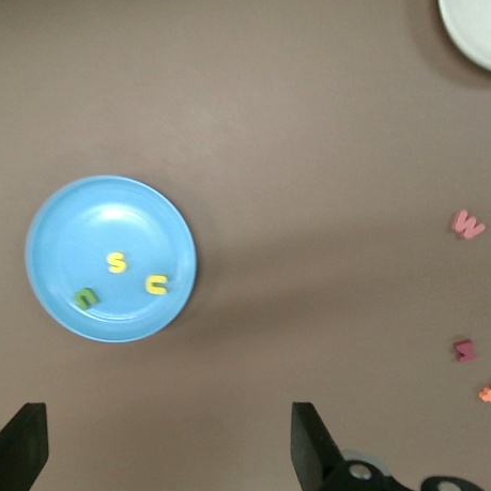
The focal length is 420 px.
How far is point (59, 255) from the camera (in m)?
0.498
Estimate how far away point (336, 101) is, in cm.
46.9
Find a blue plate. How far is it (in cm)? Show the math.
Location: (106, 233)
Opposite edges: (26, 258), (196, 258)
Size in pixels = 196 − 26 = 170 px
Real size ≈ 19.9 cm
Distance from the camera = focal length × real size ÷ size in pixels = 420 × 19.9 ÷ 170 = 49.2 cm
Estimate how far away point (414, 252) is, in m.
0.495
